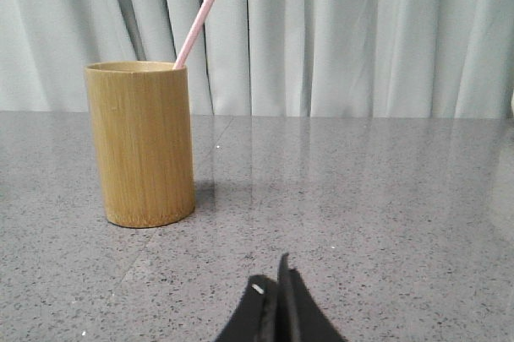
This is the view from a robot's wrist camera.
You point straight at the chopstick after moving 0.07 m to the left and 0.07 m up.
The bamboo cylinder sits 0.25 m from the gripper's fingertips.
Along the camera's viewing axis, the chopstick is 0.35 m out.
